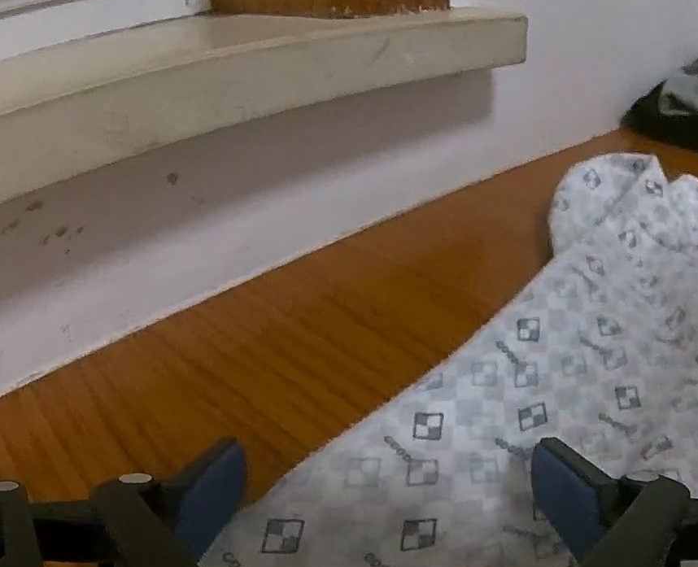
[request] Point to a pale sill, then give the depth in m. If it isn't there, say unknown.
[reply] x=150, y=88, 0.179 m
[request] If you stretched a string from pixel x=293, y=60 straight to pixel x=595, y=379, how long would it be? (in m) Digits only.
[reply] 0.155
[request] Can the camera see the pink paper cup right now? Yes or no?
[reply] no
